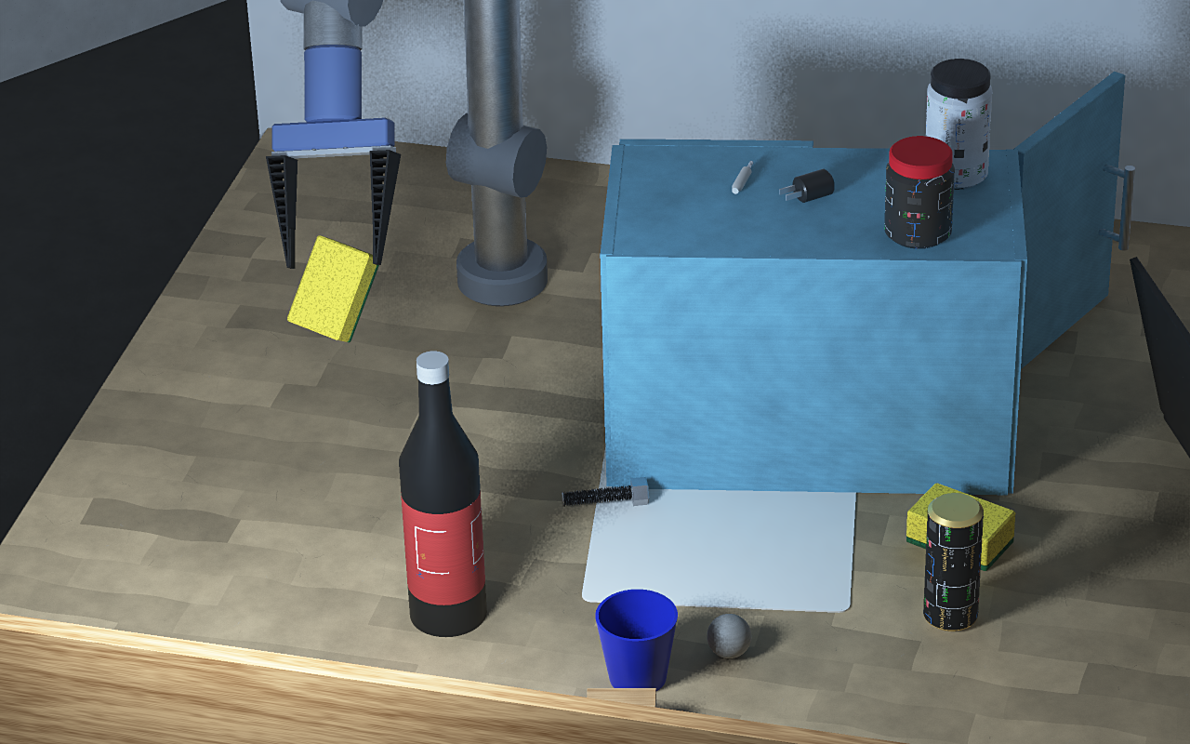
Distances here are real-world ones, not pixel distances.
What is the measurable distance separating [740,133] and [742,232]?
0.612 meters

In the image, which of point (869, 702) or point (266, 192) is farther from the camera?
point (266, 192)

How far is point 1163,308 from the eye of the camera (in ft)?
10.716

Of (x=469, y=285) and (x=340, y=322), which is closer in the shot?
(x=340, y=322)

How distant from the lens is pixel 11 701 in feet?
9.687

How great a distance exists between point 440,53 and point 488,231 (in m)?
0.339

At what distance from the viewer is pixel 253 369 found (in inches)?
140.86

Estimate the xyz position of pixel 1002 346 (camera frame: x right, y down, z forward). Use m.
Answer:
(0.404, -0.025, 3.252)

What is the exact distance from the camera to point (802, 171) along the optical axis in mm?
3342

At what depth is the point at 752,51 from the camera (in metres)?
3.779

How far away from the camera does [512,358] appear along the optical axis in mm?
3583

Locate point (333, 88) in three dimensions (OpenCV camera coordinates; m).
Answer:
(-0.265, -0.287, 3.325)

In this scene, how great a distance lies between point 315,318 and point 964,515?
0.693m

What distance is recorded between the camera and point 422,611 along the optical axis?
10.446ft

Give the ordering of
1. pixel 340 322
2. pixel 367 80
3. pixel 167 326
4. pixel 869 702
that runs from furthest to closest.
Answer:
pixel 367 80
pixel 167 326
pixel 340 322
pixel 869 702

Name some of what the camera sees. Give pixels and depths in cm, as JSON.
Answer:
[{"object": "bolt", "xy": [611, 494], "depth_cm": 334.6}, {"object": "cup", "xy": [637, 637], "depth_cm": 314.3}]

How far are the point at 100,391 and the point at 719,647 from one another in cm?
81.1

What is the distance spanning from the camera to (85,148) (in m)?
5.210
